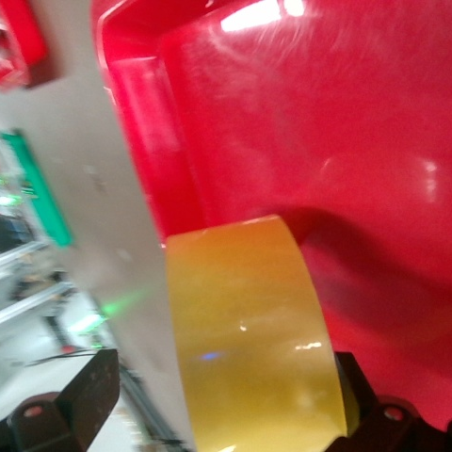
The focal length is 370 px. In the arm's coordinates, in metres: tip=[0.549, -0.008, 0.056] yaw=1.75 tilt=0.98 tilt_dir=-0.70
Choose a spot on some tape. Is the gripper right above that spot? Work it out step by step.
Tape: at (242, 321)
Spot straight below the gripper: (315, 293)
Error right in the image ~ 0.017 m, ignoring height (the point only appears left of the landing spot because of the viewpoint)
Error up in the image ~ 0.051 m, ignoring height (the point only appears below the landing spot because of the viewpoint)
Image right, in the arm's axes = (cos(yaw), sin(yaw)) = (cos(1.75), sin(1.75)) = (-0.178, 0.984)
Image up, in the arm's axes = (-sin(yaw), cos(yaw)) = (-0.984, -0.178)
Move = error right * image right + error up * image up = 0.017 * (-0.178, 0.984) + 0.051 * (-0.984, -0.178) = (-0.053, 0.008) m
Goal = tip + move = (0.549, -0.008) + (-0.053, 0.008) = (0.496, 0.000) m
Distance to move = sqrt((-0.053)**2 + 0.008**2) = 0.054 m
Lined up (within 0.02 m)? 0.054 >= 0.02, so no
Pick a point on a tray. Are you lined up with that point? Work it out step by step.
Tray: at (402, 141)
Spot straight below the gripper: (315, 293)
Error right in the image ~ 0.026 m
Error up in the image ~ 0.096 m
Image right, in the arm's axes = (cos(yaw), sin(yaw)) = (cos(1.75), sin(1.75)) = (-0.178, 0.984)
Image up, in the arm's axes = (-sin(yaw), cos(yaw)) = (-0.984, -0.178)
Move = error right * image right + error up * image up = 0.026 * (-0.178, 0.984) + 0.096 * (-0.984, -0.178) = (-0.099, 0.008) m
Goal = tip + move = (0.549, -0.008) + (-0.099, 0.008) = (0.450, 0.000) m
Distance to move = sqrt((-0.099)**2 + 0.008**2) = 0.099 m
Lined up (within 0.02 m)? 0.099 >= 0.02, so no
